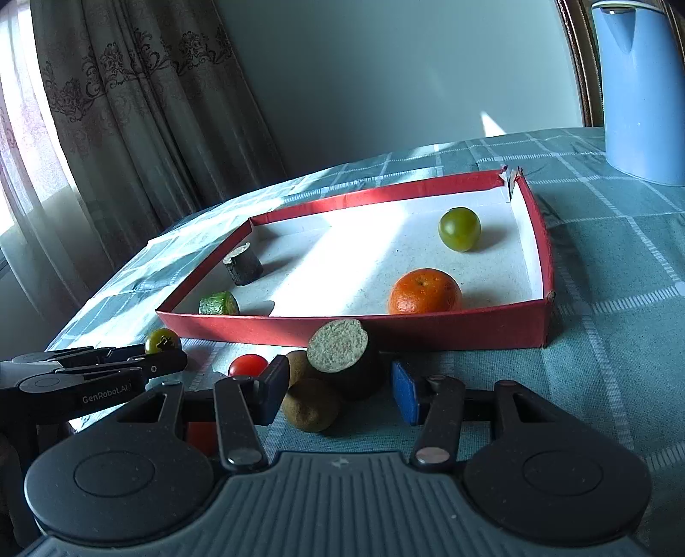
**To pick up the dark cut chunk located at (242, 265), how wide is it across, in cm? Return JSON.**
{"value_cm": 3.3}

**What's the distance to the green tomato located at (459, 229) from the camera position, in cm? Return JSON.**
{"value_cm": 22.7}

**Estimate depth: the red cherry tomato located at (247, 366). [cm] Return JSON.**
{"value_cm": 18.9}

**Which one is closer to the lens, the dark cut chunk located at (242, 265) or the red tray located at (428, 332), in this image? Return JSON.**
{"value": "red tray"}

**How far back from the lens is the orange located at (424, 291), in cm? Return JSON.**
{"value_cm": 17.1}

